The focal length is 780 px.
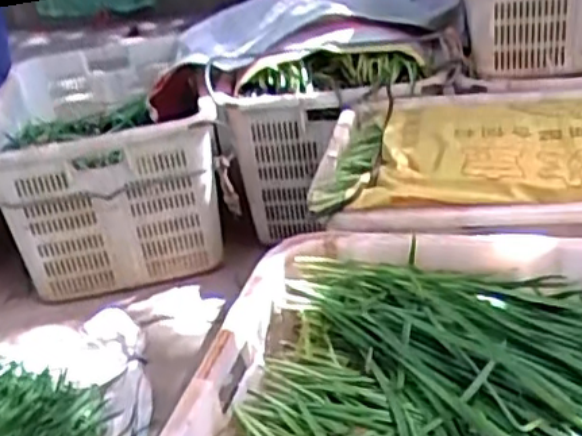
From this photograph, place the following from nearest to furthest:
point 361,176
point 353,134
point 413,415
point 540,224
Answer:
point 413,415 → point 540,224 → point 361,176 → point 353,134

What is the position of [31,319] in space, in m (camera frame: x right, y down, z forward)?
(-0.521, 0.204, 1.582)

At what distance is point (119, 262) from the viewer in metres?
1.530

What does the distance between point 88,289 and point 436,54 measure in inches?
31.76

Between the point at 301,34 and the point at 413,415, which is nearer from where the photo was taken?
the point at 413,415

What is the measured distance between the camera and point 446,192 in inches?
40.51

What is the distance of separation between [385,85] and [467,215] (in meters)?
0.424

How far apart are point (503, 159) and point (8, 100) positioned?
3.555 ft

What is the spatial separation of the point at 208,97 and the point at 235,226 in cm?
28.3

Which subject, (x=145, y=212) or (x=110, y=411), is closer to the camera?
(x=110, y=411)

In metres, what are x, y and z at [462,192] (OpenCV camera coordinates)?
(0.226, -0.034, 1.026)

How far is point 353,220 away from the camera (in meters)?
1.037

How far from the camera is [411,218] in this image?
1.030m

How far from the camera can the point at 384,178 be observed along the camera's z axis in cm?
108.7

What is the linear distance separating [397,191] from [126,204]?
619mm

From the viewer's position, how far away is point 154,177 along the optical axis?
4.763 ft

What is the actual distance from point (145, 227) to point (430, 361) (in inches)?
32.79

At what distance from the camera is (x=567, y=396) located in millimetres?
779

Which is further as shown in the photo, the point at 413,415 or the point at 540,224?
the point at 540,224

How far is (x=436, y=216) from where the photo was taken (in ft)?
3.384

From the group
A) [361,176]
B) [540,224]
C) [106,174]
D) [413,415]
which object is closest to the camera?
[413,415]

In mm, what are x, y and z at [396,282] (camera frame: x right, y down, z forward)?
(119, 73, 882)

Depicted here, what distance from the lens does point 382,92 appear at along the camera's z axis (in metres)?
1.370
